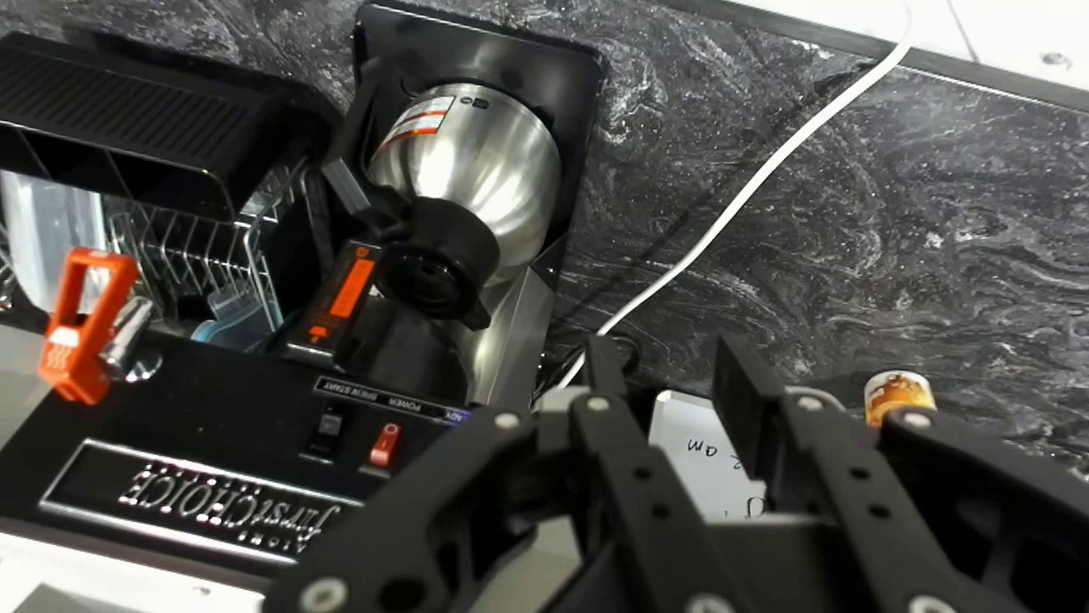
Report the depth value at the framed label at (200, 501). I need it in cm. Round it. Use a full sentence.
Along the camera's viewing axis, the framed label at (200, 501) is 27 cm out.

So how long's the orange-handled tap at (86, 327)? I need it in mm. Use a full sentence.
The length of the orange-handled tap at (86, 327) is about 65 mm.

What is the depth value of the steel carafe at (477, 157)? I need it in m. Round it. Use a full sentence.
The range from the camera to the steel carafe at (477, 157) is 0.51 m.

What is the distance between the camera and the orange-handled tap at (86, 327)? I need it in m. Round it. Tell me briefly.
The orange-handled tap at (86, 327) sits 0.26 m from the camera.

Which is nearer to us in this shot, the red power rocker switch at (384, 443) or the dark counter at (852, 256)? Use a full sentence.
Measured from the camera, the closer of the red power rocker switch at (384, 443) and the dark counter at (852, 256) is the red power rocker switch.

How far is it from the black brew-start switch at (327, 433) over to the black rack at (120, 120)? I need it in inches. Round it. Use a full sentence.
In the real scene, the black brew-start switch at (327, 433) and the black rack at (120, 120) are separated by 15 in, point to point.

